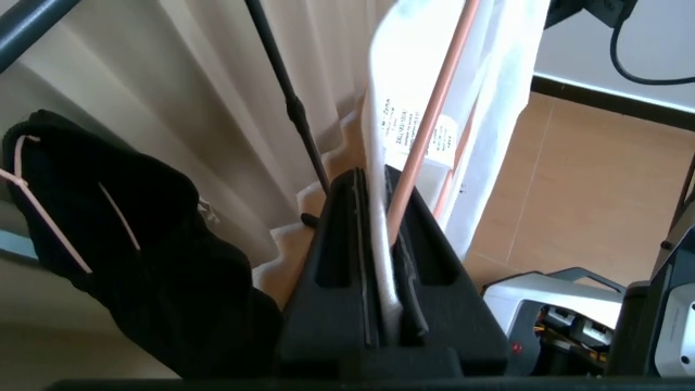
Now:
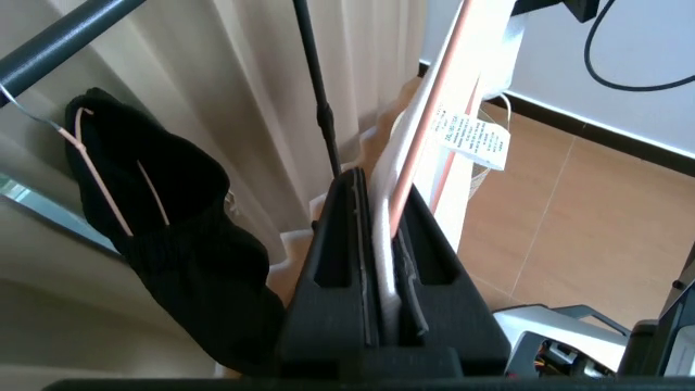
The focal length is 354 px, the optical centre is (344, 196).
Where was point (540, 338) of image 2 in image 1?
[538, 304]
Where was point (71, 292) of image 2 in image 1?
[54, 322]
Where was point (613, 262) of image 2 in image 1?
[602, 220]
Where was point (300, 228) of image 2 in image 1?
[289, 223]
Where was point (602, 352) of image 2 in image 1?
[599, 311]
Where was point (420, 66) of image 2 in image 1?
hidden
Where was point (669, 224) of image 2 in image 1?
[654, 176]
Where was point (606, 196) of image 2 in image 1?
[591, 155]
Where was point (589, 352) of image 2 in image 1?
[586, 312]
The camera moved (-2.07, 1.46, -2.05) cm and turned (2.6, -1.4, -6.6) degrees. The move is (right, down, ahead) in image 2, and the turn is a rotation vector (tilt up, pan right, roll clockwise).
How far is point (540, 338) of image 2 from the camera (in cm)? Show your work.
Match in image 1: (538, 304)
Lens distortion: small
Without the rotation = (538, 304) rotated by (-2.6, 1.4, 6.6) degrees = (538, 346)
Parallax in y = 346 - 338 = 8 px, too small to triangulate
Estimated depth ≈ 97.4 cm
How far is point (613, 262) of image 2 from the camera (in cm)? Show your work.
Match in image 1: (602, 220)
Lens distortion: small
Without the rotation = (602, 220) rotated by (-2.6, 1.4, 6.6) degrees = (612, 268)
Parallax in y = 268 - 262 = 6 px, too small to triangulate
Estimated depth ≈ 125.4 cm
